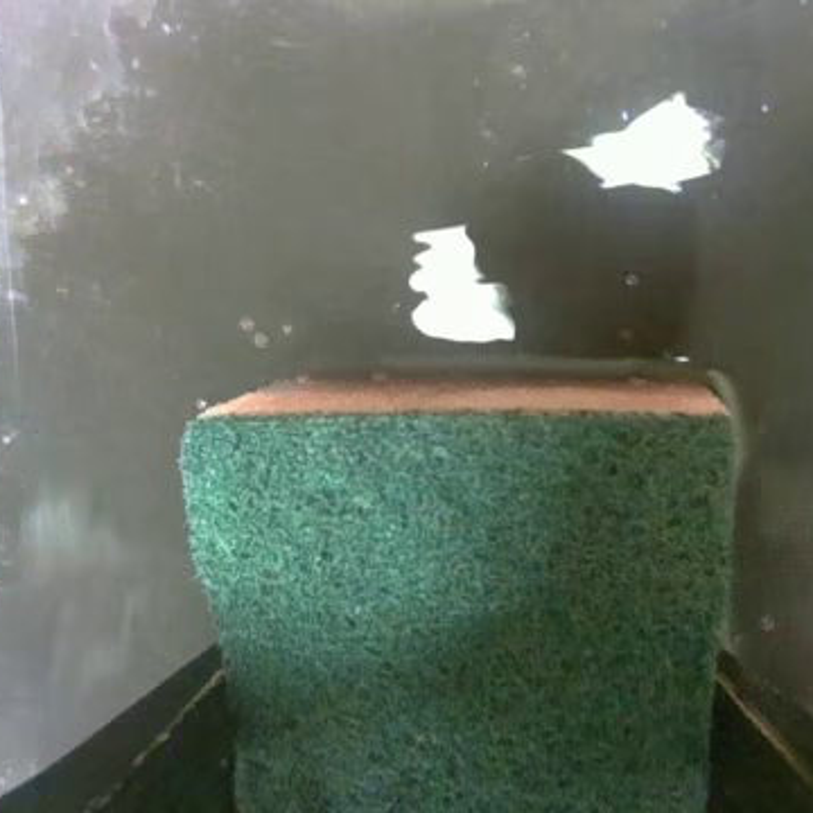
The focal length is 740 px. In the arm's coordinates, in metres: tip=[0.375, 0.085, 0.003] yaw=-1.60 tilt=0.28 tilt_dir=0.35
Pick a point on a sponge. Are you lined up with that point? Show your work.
Sponge: at (459, 534)
Where the gripper would land: (464, 672)
Offset right in the image ≈ 0.001 m
Offset up in the image ≈ 0.026 m
Image right, in the arm's axes = (cos(yaw), sin(yaw)) = (cos(-1.60), sin(-1.60)) = (-0.029, -1.000)
Image up, in the arm's axes = (-sin(yaw), cos(yaw)) = (1.000, -0.029)
Move = offset right × image right + offset up × image up = 0.001 × (-0.029, -1.000) + 0.026 × (1.000, -0.029) = (0.026, -0.002) m
New position = tip + move = (0.375, 0.085) + (0.026, -0.002) = (0.401, 0.083) m
Length of the move = √(0.026² + (-0.002)²) = 0.026 m
Lined up (within 0.02 m)? 0.026 ≥ 0.02, so no
